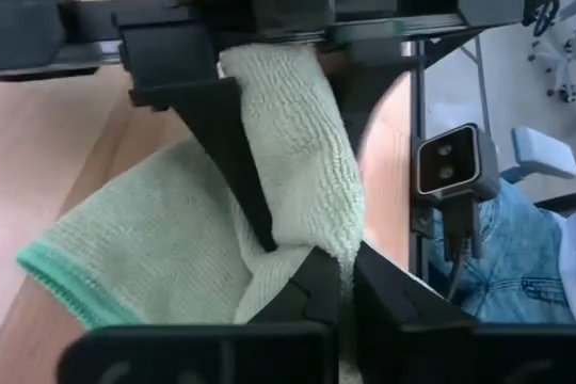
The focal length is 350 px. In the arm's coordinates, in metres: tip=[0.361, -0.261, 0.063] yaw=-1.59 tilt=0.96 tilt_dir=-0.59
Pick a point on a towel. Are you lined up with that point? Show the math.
Towel: at (152, 257)
Where the gripper would land, going straight down: (248, 282)
Gap right in the picture ≈ -0.043 m
Gap up in the picture ≈ 0.004 m
Picture right, in the arm's axes = (cos(yaw), sin(yaw)) = (cos(-1.59), sin(-1.59)) = (-0.019, -1.000)
Picture up, in the arm's axes = (-sin(yaw), cos(yaw)) = (1.000, -0.019)
Move = gap right * picture right + gap up * picture up = -0.043 * (-0.019, -1.000) + 0.004 * (1.000, -0.019) = (0.005, 0.043) m
New position = tip + move = (0.361, -0.261) + (0.005, 0.043) = (0.366, -0.218) m
Distance to move = sqrt(0.005^2 + 0.043^2) = 0.043 m
Lined up (within 0.02 m)? 0.043 >= 0.02, so no
